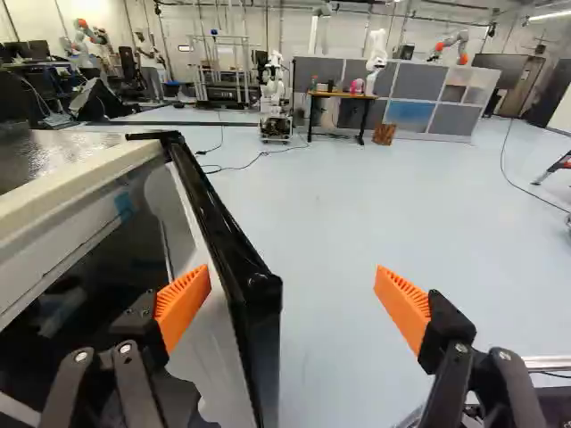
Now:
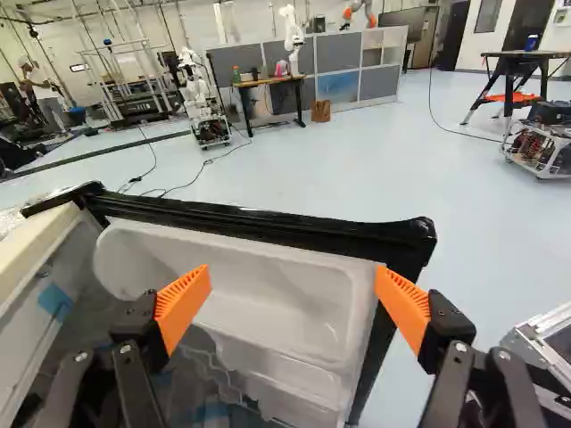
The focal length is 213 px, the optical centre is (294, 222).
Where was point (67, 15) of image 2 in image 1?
[188, 2]
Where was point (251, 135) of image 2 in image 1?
[309, 140]
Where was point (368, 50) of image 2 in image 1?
[450, 86]
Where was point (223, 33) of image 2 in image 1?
[313, 44]
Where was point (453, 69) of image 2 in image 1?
[544, 126]
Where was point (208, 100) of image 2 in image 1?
[281, 100]
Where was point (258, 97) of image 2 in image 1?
[327, 107]
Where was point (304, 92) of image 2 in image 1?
[372, 112]
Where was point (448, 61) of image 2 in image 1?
[540, 117]
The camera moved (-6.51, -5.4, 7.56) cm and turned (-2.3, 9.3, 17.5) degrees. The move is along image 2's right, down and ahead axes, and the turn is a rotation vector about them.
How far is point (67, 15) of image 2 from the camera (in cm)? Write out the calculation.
In image 1: (188, 2)
Lens distortion: too large to triangulate
Depth ~ 483.8 cm
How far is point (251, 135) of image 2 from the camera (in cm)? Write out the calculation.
In image 1: (309, 140)
Lens distortion: small
Corrected for the turn = (309, 140) rotated by (2.3, -9.3, -17.5) degrees = (247, 134)
Parallax in x = 247 - 251 = -4 px, too small to triangulate
Depth ~ 346.1 cm
